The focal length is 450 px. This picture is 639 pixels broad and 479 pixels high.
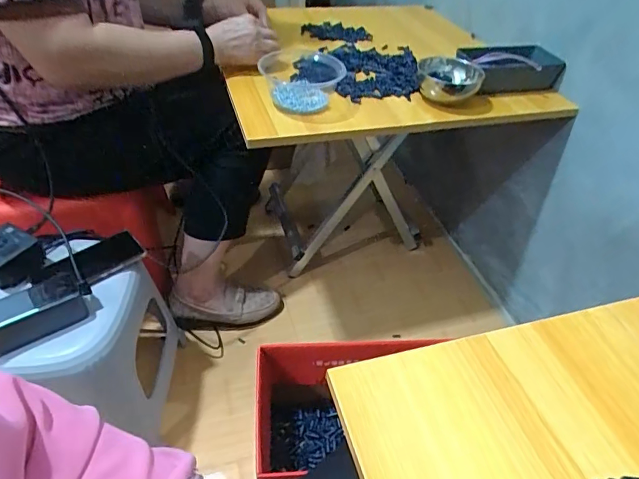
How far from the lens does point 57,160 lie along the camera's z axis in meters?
0.749

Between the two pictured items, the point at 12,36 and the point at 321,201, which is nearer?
the point at 12,36

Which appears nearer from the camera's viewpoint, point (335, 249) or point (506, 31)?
point (506, 31)

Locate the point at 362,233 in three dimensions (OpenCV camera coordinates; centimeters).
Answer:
(12.4, -1.7, 130.9)

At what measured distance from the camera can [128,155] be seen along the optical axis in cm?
78.8

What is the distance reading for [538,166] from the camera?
94.2 cm

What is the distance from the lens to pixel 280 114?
2.349 ft

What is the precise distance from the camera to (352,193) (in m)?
0.990

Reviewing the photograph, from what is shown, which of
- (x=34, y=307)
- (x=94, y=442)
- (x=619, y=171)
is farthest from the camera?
(x=619, y=171)

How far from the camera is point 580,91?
82.2 cm

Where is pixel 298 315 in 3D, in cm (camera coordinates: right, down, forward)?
(-4.9, 18.1, 108.2)

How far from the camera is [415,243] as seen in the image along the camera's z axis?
126.3 cm

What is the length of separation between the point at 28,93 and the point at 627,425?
853 mm

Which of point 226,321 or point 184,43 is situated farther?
point 226,321

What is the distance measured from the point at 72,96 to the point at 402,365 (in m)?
0.633

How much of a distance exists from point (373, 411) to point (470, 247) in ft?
3.016

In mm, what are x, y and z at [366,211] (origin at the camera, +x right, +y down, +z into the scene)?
(138, -82, 1320)

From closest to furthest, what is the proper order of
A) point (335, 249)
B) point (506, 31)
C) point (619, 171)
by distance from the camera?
point (619, 171) < point (506, 31) < point (335, 249)

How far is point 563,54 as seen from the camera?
2.792ft

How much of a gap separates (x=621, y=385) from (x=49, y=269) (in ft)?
2.432

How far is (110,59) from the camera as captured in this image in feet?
2.095

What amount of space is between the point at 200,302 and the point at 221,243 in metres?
0.140

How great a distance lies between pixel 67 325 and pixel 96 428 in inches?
16.56
